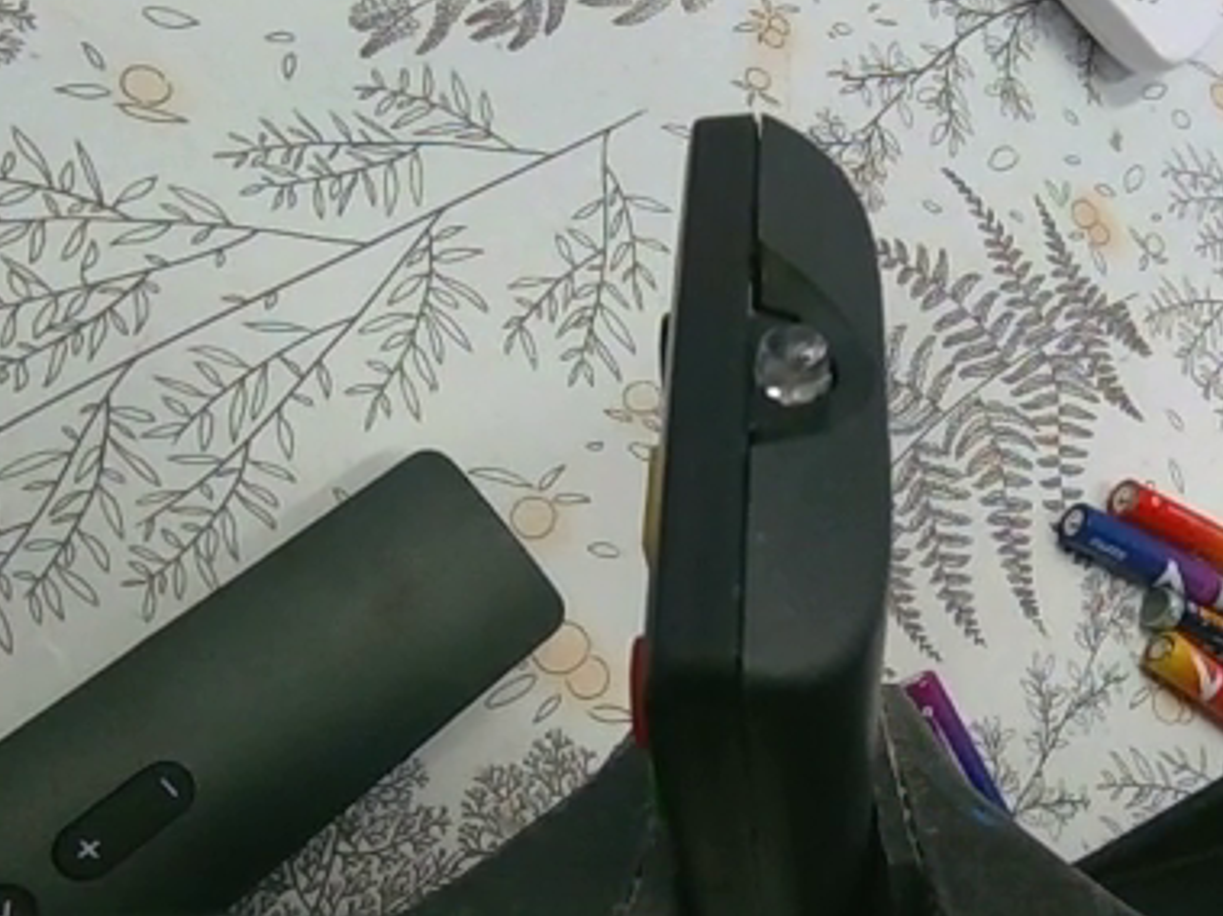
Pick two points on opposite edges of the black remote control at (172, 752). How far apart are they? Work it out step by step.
True span ≈ 3.7 cm
Endpoints: (110, 664), (260, 878)
Span in pixels = √((260 − 110)² + (878 − 664)²) = 261 px
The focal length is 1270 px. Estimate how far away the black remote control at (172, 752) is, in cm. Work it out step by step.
Depth = focal length × true span / span in pixels = 1270 × 3.7 / 261 = 18.0 cm
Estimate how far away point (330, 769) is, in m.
0.190
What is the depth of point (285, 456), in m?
0.209
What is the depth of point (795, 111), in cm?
28.0
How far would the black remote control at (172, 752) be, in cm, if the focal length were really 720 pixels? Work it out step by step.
Depth = focal length × true span / span in pixels = 720 × 3.7 / 261 = 10.2 cm
